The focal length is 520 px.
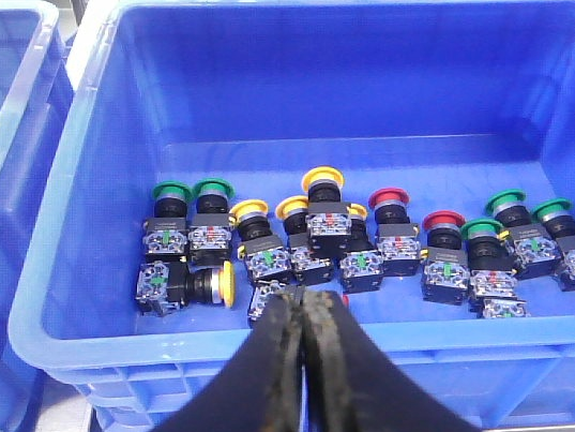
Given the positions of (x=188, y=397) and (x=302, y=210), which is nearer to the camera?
(x=188, y=397)

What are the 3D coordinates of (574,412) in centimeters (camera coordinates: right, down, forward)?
(20.5, 14.0, 37.5)

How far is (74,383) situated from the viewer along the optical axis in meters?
0.277

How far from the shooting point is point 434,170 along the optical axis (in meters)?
0.543

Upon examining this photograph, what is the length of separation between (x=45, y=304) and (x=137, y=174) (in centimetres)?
20.8

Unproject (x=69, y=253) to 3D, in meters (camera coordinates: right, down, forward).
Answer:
(-0.125, 0.021, 0.307)

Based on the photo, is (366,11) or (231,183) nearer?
(366,11)

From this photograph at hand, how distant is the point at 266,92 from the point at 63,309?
0.297 metres

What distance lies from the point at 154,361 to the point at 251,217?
0.230 m

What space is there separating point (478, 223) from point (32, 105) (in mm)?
369

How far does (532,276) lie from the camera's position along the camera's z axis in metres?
0.455

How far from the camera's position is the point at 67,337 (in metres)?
0.298

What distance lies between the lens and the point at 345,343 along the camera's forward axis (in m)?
0.088

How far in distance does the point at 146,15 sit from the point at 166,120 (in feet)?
0.379

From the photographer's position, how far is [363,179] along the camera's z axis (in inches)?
21.10

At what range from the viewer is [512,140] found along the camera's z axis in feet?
1.862

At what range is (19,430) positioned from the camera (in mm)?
363

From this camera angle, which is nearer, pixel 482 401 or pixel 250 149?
pixel 482 401

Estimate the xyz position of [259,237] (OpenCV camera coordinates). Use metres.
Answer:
(-0.024, 0.019, 0.460)

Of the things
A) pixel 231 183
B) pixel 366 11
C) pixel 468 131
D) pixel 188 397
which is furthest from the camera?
pixel 468 131

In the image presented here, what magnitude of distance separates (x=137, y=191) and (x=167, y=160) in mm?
95

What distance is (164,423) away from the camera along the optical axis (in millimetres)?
64

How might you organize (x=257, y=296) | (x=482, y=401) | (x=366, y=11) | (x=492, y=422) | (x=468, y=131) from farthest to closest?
(x=468, y=131) → (x=366, y=11) → (x=257, y=296) → (x=492, y=422) → (x=482, y=401)
